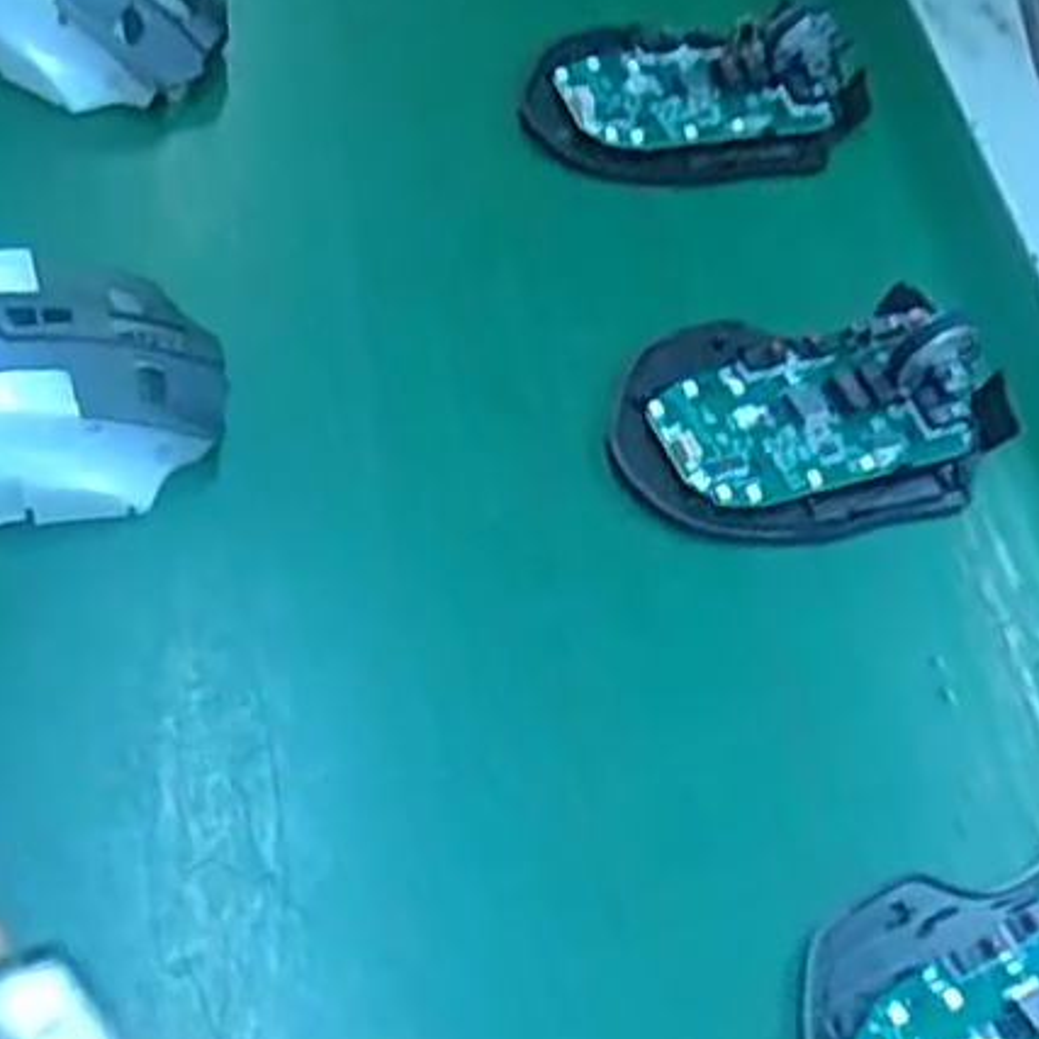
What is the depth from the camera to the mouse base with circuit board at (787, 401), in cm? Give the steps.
Opposite edges: (610, 463), (1007, 385)
Real size across the line of sight ≈ 11.3 cm
Apparent size = √((1007 − 610)² + (463 − 385)²) = 405 px
Focal length ≈ 1460 px
Distance from the camera = focal length × real size / apparent size = 1460 × 11.3 / 405 = 40.7 cm
